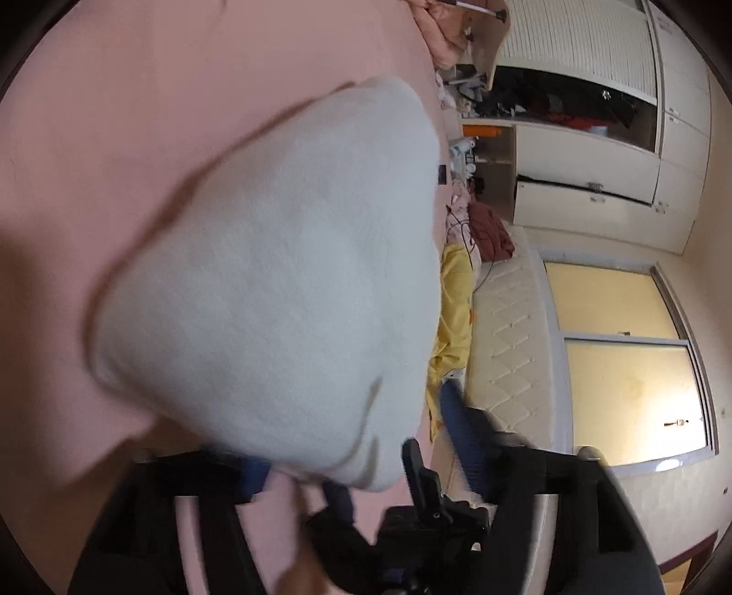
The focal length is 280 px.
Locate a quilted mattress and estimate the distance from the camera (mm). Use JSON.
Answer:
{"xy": [508, 343], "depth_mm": 1017}

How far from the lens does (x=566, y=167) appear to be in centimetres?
112.4

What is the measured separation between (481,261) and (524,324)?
366 millimetres

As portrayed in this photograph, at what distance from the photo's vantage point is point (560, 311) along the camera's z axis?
1134mm

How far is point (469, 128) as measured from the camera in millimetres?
1233

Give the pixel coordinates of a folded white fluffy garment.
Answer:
(284, 284)

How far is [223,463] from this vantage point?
72mm

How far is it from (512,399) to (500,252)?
2.448 ft

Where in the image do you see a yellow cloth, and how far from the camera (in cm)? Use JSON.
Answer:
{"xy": [454, 311], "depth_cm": 69.5}

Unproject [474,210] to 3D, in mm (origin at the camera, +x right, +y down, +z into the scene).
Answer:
(543, -503, 1265)

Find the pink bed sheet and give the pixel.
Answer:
(137, 114)

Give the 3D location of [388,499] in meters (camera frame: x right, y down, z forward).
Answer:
(0.042, 0.332, 0.420)

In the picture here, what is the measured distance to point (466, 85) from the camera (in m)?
1.02

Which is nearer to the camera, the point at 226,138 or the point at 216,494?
the point at 216,494

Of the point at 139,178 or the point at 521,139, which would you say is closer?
the point at 139,178

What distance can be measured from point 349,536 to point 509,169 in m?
1.87

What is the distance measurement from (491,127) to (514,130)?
0.436ft

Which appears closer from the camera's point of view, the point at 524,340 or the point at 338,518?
the point at 338,518

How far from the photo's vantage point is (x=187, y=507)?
79mm

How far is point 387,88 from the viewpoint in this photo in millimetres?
156

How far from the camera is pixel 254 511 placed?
121 mm
